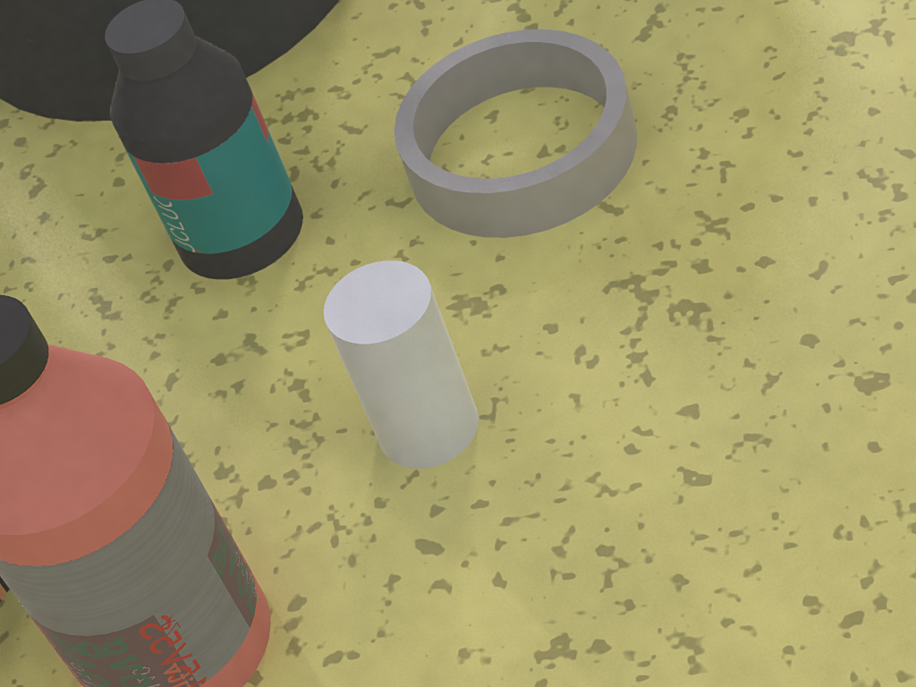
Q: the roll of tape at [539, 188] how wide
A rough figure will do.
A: 3 in
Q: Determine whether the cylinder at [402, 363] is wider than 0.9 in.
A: yes
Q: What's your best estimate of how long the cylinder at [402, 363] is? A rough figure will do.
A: 3 in
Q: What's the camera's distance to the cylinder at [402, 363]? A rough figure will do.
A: 24 in
